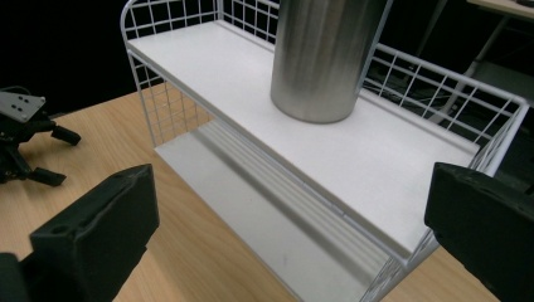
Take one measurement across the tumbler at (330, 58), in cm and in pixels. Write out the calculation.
Physical span ≈ 8.1 cm
Endpoints: (275, 53), (369, 63)
Span in the image = √((369 − 275)² + (63 − 53)²) = 95 px
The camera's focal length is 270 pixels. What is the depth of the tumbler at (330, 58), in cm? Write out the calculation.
Depth = focal length × physical span / span in the image = 270 × 8.1 / 95 = 23.0 cm
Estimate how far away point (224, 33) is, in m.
0.397
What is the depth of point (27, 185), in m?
0.422
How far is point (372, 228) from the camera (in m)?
0.187
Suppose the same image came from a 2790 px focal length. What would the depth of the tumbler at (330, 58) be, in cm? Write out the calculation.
Depth = focal length × physical span / span in the image = 2790 × 8.1 / 95 = 237.9 cm
